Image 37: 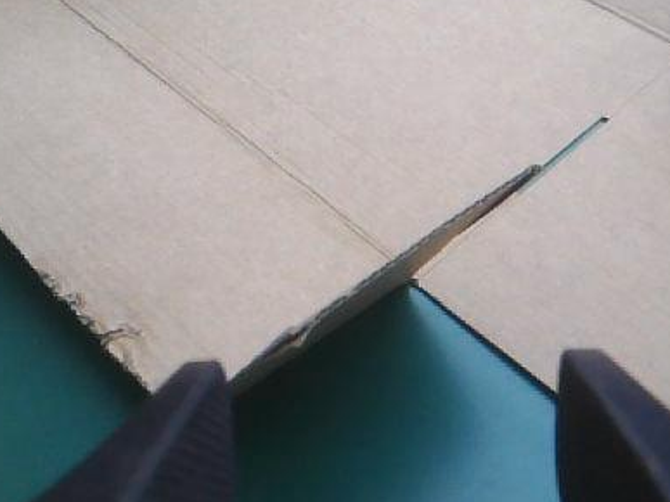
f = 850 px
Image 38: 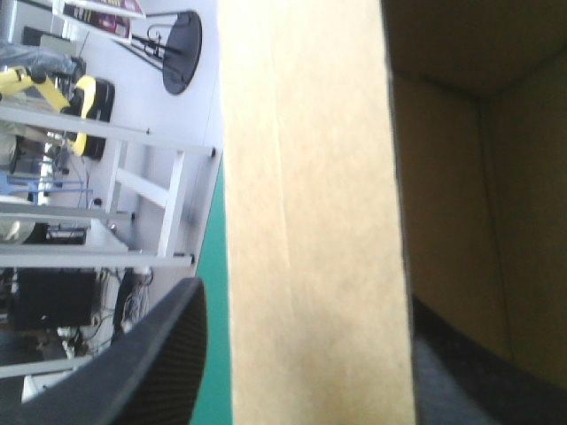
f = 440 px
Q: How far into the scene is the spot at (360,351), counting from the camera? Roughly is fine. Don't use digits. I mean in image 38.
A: eighty-five millimetres
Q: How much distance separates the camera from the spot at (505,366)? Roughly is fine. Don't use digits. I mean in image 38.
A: seventy-three millimetres
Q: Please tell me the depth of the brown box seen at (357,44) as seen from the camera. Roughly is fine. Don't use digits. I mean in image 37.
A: three hundred eighty-four millimetres
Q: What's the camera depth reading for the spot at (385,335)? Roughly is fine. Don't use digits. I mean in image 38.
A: eighty-one millimetres
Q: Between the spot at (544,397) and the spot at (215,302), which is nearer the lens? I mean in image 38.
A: the spot at (544,397)
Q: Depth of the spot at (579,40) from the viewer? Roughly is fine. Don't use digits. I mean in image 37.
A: three hundred eighty millimetres
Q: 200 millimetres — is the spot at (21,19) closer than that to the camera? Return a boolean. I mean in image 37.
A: false
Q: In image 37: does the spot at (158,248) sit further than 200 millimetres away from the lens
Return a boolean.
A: true
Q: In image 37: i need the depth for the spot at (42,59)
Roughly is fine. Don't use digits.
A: three hundred eighty-six millimetres
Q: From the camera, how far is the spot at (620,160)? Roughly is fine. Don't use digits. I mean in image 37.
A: three hundred thirty-five millimetres
